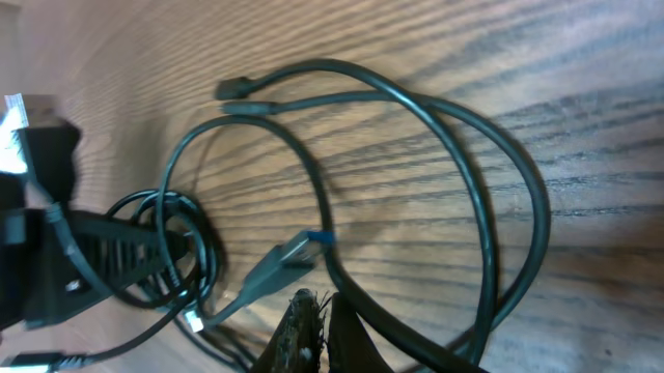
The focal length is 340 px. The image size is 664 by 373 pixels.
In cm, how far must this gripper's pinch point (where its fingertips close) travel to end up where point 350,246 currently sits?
5.3

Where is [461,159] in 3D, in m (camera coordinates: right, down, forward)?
(0.043, -0.008, 0.110)

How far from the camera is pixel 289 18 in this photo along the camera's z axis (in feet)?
0.52

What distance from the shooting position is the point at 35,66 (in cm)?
55.9

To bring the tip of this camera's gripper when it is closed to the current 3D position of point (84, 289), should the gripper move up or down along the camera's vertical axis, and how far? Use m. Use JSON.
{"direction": "down", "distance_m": 0.028}

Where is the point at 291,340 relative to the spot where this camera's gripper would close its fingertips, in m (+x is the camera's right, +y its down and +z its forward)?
(-0.007, -0.005, -0.030)

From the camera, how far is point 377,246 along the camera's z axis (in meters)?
0.14

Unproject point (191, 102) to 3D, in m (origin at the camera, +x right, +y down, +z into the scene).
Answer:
(-0.092, -0.056, 0.225)

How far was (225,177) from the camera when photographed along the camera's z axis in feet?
0.67

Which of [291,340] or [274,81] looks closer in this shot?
[291,340]

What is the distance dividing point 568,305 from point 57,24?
603 millimetres

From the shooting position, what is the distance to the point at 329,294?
6.15 inches

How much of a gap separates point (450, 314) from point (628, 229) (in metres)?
0.06

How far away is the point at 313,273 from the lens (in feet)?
0.53

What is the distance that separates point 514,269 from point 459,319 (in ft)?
0.09

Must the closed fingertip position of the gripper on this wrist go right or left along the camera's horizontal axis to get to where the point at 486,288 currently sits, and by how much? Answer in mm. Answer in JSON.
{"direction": "right", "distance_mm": 51}

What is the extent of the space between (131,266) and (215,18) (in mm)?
164

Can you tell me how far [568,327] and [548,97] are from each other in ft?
0.22

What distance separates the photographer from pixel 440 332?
0.12m

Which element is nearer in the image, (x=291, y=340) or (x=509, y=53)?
(x=291, y=340)

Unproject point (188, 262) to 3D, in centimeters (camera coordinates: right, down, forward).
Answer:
(-10.2, 5.7, 24.3)

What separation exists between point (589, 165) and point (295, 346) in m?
0.09

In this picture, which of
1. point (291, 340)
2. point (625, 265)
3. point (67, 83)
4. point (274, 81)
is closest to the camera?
point (291, 340)

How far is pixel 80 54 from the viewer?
0.39 m

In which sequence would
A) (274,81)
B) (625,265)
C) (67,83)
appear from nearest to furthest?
(625,265) < (274,81) < (67,83)

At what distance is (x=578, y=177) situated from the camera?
9.1 centimetres
